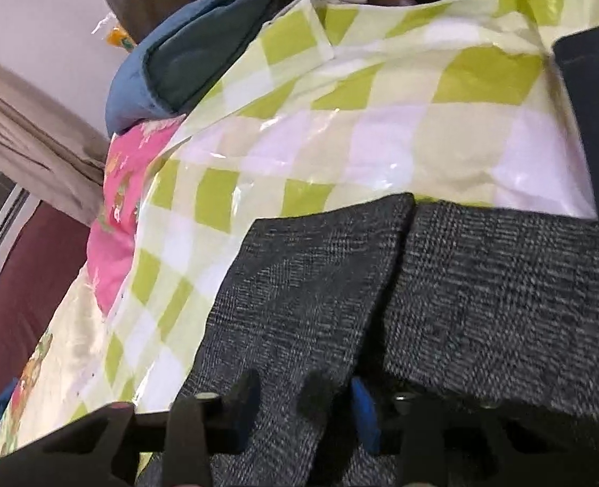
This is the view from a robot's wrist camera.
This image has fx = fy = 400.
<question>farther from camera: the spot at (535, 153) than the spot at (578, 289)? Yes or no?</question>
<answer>yes</answer>
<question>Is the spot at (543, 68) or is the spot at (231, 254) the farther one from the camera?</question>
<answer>the spot at (231, 254)</answer>
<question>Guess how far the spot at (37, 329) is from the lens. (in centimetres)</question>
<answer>169.2 centimetres</answer>
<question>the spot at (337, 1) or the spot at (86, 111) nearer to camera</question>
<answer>the spot at (337, 1)</answer>
